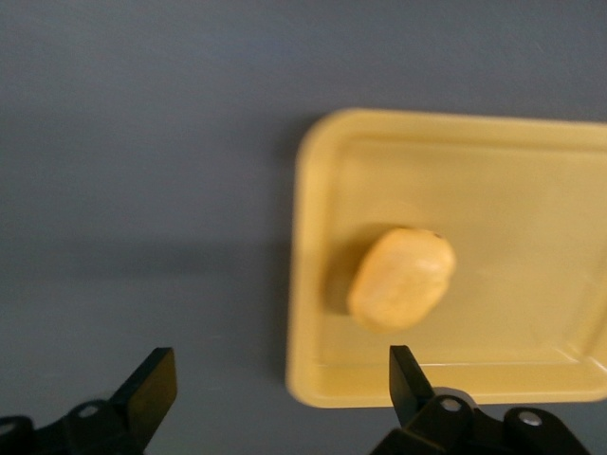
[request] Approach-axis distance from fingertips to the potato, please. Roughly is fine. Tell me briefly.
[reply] Around 10cm forward.
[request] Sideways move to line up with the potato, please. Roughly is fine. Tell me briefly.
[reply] For the potato: 8cm to the right.
